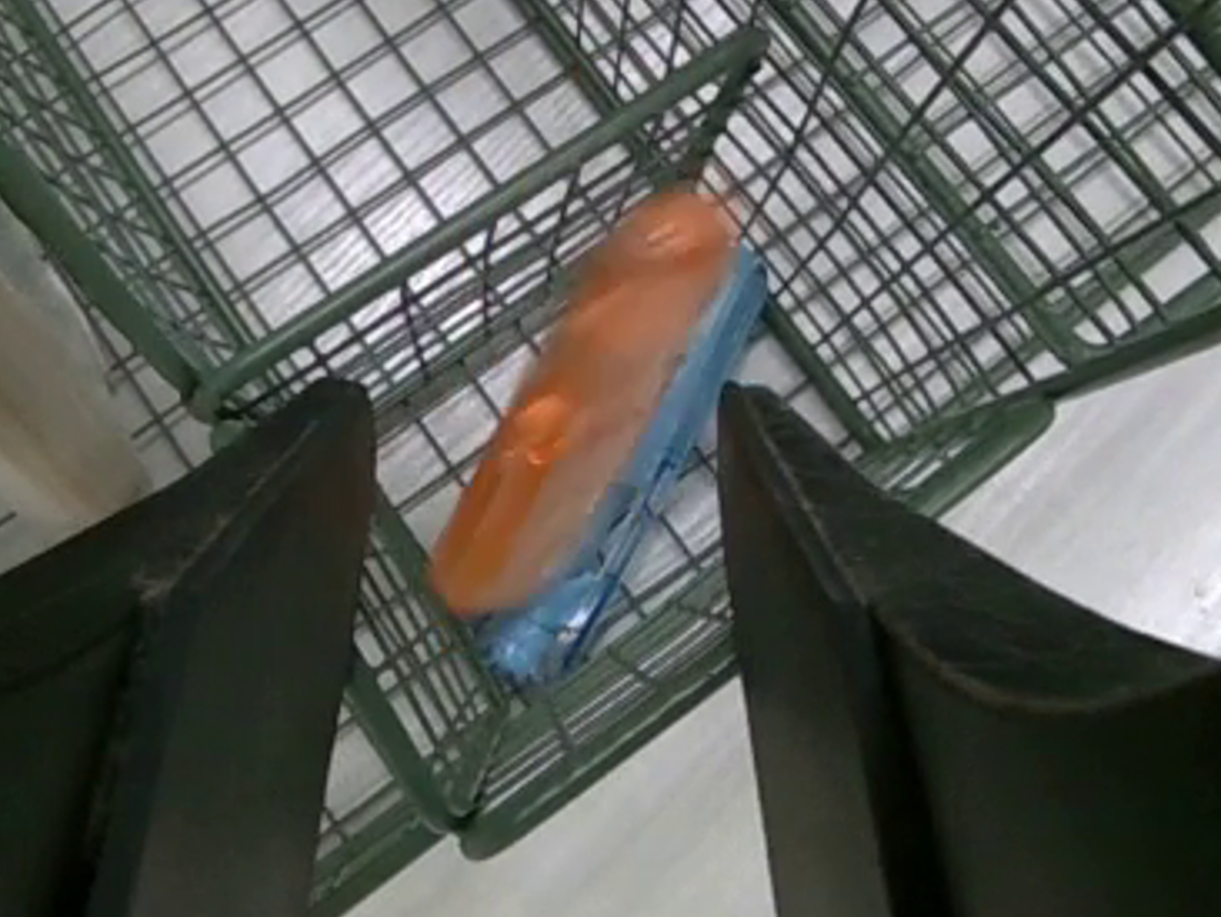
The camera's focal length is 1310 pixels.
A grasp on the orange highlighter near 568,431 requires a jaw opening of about 2.1 centimeters.
